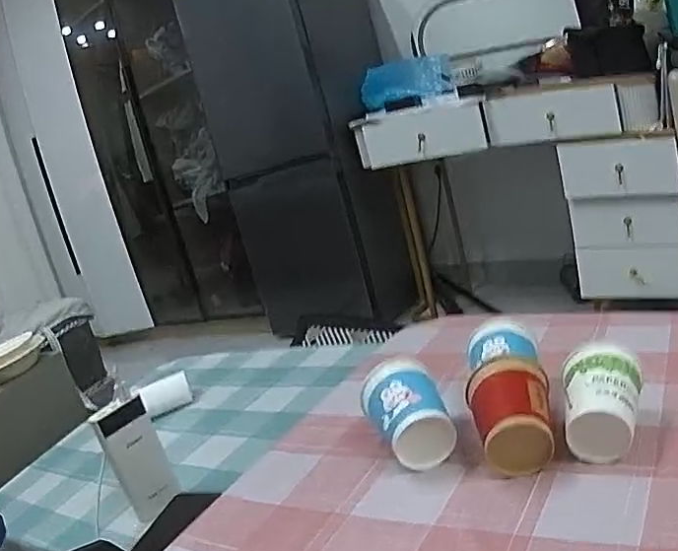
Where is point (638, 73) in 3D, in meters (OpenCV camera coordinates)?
(0.834, -0.640, 1.552)

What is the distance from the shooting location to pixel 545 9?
196.2 cm

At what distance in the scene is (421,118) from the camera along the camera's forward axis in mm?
1851

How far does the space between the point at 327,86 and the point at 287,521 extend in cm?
180.7

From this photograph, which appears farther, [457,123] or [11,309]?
[11,309]

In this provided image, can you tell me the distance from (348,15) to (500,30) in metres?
0.56

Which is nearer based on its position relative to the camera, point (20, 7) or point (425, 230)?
point (425, 230)

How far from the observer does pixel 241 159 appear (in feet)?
7.41

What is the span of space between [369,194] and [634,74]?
1011 mm

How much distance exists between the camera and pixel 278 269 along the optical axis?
2.35m

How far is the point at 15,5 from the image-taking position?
8.960ft

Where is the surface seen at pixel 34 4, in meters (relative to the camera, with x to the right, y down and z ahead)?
(-1.548, -1.512, 2.653)

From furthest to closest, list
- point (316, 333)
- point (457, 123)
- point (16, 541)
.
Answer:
point (316, 333) → point (457, 123) → point (16, 541)

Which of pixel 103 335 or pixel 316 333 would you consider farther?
pixel 103 335

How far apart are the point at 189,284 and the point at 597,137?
75.00 inches

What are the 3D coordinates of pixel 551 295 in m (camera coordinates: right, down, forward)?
(0.786, 0.051, 2.170)

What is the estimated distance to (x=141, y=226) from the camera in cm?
282.1

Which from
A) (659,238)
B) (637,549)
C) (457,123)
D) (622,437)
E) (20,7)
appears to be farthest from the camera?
(20,7)

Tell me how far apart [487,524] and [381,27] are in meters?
2.29

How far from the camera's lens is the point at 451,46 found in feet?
7.18

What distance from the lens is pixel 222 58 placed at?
215.5cm

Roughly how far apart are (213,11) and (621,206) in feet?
5.14

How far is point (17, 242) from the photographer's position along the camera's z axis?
3.08 m
